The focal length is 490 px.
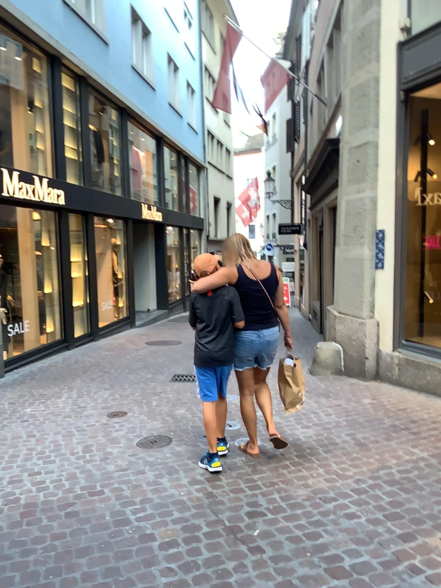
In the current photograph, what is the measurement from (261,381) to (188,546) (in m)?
1.40

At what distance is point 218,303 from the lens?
130 inches

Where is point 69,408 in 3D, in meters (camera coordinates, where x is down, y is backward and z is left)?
(1.19, -4.78, 1.48)

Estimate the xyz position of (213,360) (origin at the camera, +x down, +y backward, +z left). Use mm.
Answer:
(501, -3338, 41)

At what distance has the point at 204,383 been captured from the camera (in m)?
3.35

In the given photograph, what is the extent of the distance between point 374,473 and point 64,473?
2070mm

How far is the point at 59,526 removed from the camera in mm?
2625

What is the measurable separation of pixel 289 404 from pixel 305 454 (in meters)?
0.38

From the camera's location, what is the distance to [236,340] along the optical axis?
11.1 ft

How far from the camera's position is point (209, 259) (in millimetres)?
3379

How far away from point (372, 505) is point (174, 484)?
1.20 meters

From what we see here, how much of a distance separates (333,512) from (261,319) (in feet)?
4.20

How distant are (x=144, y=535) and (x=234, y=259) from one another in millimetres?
1771

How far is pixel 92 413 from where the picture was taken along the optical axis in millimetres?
4637

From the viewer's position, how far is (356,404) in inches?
186

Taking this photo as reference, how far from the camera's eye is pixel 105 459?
3541 millimetres

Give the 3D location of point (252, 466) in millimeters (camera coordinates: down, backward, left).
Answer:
(1239, -3373, -229)

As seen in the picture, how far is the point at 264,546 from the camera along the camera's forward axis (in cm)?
239
